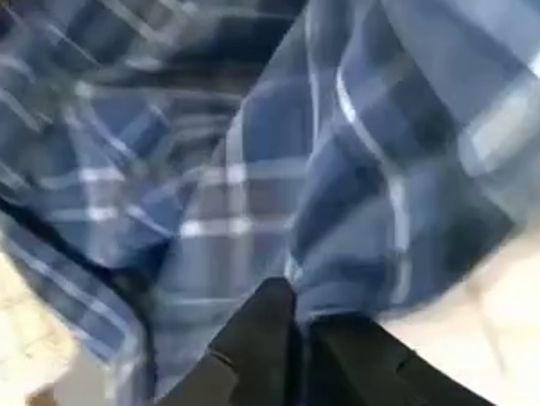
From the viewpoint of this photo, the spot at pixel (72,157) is 26.1 cm away.
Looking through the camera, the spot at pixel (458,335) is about 20.6 cm away.
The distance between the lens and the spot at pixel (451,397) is 6.4 cm.
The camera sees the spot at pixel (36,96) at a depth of 27.2 cm.
